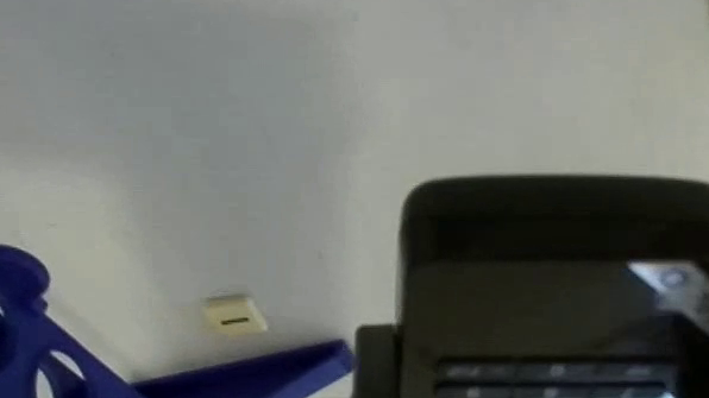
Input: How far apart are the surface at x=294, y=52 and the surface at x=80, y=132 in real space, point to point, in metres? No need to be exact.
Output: about 0.07 meters
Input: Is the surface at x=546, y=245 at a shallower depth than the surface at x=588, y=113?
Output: yep
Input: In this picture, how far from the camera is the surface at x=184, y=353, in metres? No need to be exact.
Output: about 0.35 meters
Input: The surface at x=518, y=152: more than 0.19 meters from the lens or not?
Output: yep
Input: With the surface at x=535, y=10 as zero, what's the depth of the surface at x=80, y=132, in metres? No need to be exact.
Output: about 0.04 meters
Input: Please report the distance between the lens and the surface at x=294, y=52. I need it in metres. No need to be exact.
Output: about 0.24 meters
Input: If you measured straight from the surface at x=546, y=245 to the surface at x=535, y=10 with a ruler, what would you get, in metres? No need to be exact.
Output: about 0.11 meters
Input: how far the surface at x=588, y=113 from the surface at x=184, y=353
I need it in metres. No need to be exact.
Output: about 0.19 meters
